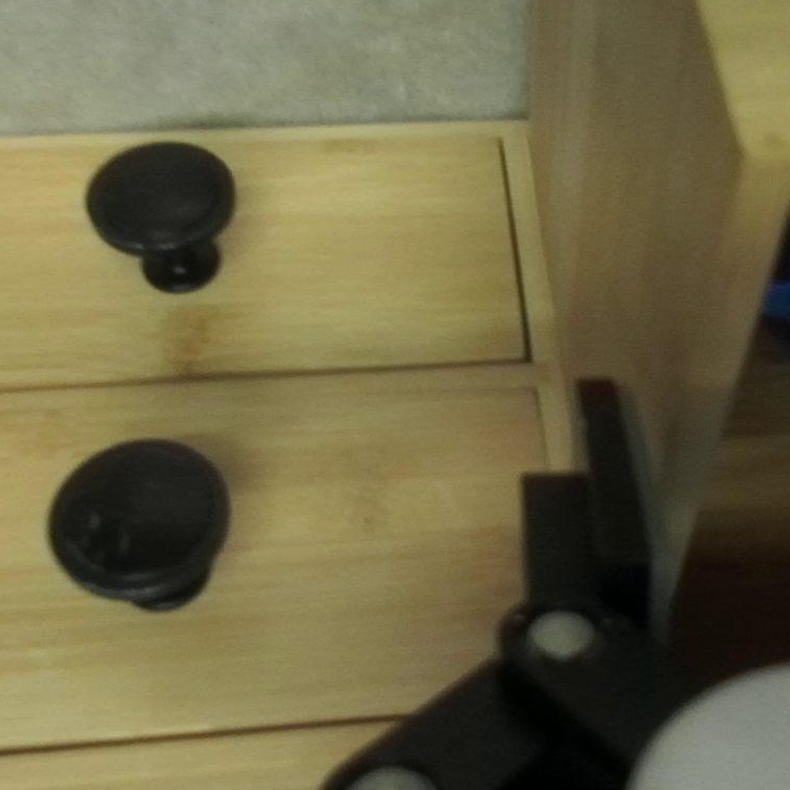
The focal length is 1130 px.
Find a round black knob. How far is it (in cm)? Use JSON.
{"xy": [141, 503], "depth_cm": 20.3}
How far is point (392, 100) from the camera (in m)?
0.284
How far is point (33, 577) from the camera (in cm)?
21.7
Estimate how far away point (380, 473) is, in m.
0.235
